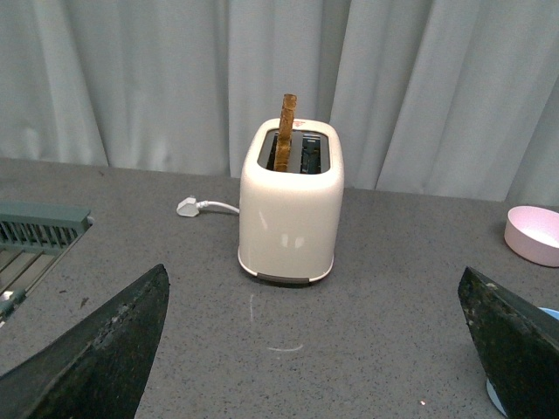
how far away is pixel (46, 213) from the camera in this shot
I need it in millimeters. Answer in JSON. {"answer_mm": 587}
How far off is pixel (155, 91) from whoever took this picture, in millimeters? Answer in JSON. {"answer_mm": 666}
Of the two, pixel (12, 184) and pixel (383, 310), which one is farther back? Answer in JSON. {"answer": "pixel (12, 184)"}
